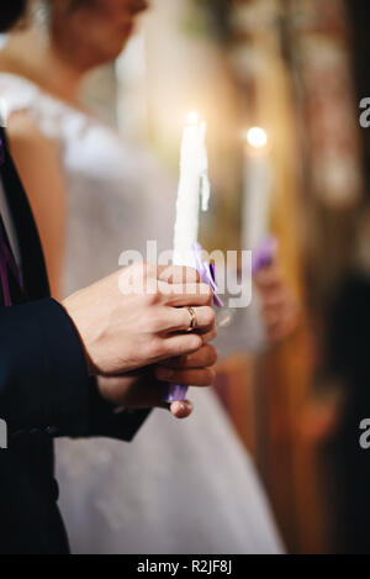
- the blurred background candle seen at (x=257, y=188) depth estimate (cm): 75.9
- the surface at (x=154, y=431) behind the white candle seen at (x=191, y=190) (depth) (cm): 27.6
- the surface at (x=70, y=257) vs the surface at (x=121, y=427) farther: surface at (x=70, y=257)
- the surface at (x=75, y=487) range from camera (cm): 72.9
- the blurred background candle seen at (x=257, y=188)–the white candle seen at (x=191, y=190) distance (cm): 25.3
